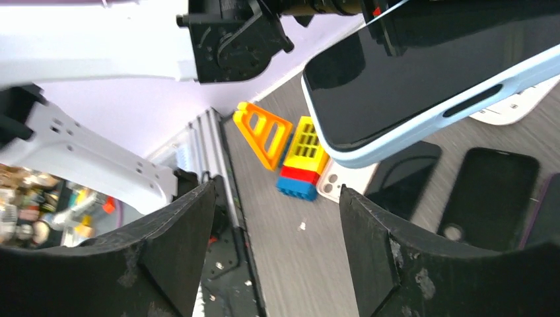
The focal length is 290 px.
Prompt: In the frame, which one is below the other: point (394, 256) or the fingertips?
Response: Point (394, 256).

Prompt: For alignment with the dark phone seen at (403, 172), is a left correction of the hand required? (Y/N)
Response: N.

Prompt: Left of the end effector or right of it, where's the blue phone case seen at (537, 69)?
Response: right

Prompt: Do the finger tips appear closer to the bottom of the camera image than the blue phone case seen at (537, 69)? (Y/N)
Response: Y.

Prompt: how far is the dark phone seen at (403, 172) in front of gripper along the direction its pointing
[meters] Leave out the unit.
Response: 0.162

